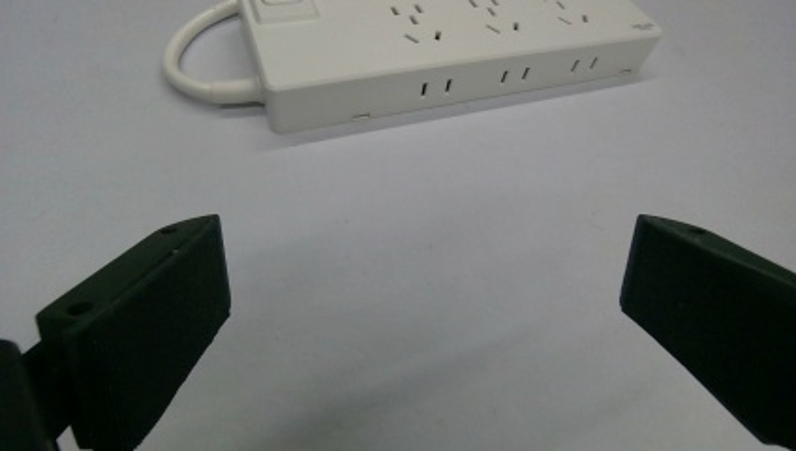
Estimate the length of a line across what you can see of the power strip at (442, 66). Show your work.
Real size ~ 25.2 cm
Edge pixels: (162, 66), (641, 66)
Size in the image = 641 - 162 = 479 px
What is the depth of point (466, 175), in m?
0.181
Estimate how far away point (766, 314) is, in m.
0.064
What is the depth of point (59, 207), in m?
0.149
